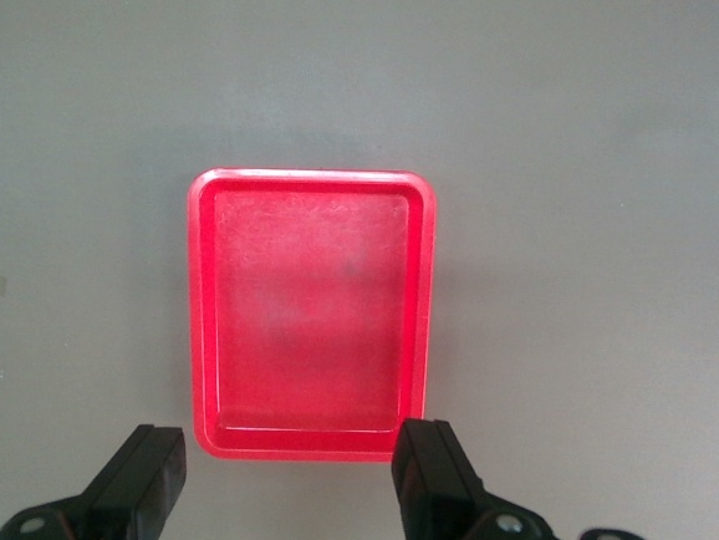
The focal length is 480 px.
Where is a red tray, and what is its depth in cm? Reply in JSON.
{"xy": [311, 261], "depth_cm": 55.0}
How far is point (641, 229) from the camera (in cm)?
54.2
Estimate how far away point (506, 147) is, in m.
0.528
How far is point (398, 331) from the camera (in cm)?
56.3
